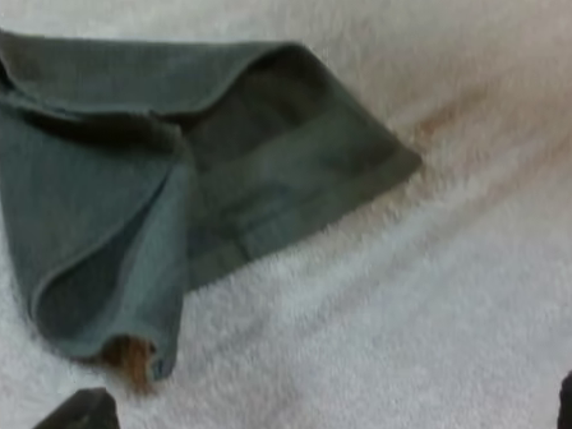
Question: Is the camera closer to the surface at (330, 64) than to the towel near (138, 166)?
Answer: Nope.

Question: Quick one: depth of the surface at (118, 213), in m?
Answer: 0.438

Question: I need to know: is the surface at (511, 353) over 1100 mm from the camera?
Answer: Nope.

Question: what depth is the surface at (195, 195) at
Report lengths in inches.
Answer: 17.8

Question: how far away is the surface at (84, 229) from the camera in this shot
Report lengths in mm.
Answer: 427

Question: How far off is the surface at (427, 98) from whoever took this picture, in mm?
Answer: 544

